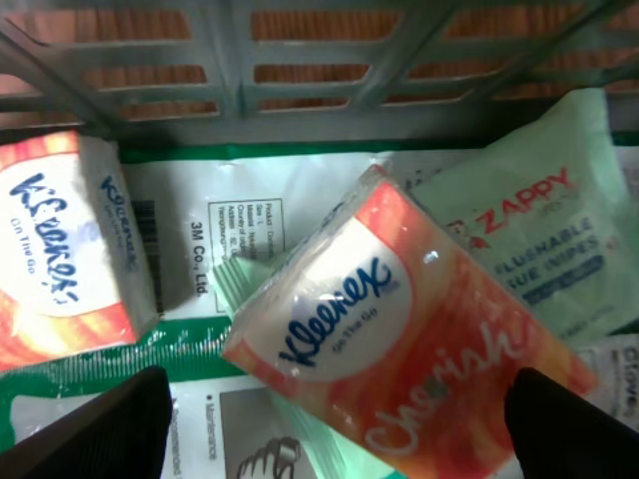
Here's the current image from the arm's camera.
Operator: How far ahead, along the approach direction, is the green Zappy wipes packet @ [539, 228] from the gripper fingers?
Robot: Approx. 0.047 metres.
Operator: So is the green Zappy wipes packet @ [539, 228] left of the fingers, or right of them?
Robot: Right, I think.
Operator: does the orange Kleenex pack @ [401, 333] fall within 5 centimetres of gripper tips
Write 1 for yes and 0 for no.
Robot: 1
